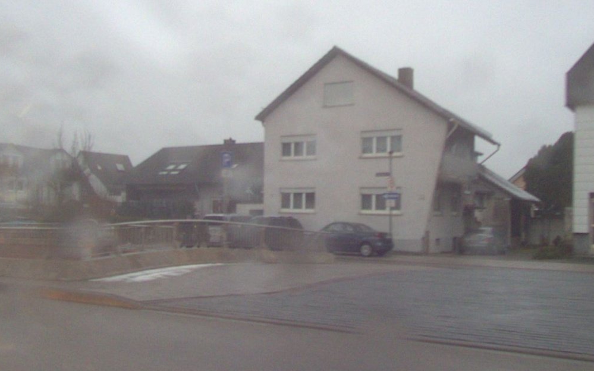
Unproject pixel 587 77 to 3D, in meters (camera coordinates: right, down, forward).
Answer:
(12.16, -4.37, 25.24)

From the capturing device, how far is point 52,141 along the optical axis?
90.8 feet

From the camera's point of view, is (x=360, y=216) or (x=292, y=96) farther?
(x=292, y=96)

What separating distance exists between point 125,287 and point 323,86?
22.2 metres

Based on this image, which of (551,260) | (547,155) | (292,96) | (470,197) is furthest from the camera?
(547,155)

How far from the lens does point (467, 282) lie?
1096cm

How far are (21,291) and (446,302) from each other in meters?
7.54

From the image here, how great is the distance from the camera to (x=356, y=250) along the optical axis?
1008 inches

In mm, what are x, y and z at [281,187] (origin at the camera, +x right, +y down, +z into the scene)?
(-828, 115, 32250)

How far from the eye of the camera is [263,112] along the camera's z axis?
32.5 meters

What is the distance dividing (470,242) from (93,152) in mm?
19422

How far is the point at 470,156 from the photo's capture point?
36330 millimetres

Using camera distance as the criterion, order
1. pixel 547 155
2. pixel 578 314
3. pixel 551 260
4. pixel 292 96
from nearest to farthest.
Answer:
pixel 578 314
pixel 551 260
pixel 292 96
pixel 547 155

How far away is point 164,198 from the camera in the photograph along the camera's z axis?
2069 inches

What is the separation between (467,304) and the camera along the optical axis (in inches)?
333

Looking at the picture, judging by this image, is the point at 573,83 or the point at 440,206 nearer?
the point at 573,83

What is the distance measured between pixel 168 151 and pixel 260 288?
48.5 meters

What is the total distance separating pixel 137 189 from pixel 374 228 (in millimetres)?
31448

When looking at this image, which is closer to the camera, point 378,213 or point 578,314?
point 578,314

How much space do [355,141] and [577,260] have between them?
11.5 m

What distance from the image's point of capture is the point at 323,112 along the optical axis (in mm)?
31144

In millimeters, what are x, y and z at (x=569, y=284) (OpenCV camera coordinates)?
(4807, 1703, 10536)

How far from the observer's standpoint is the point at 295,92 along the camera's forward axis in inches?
1262
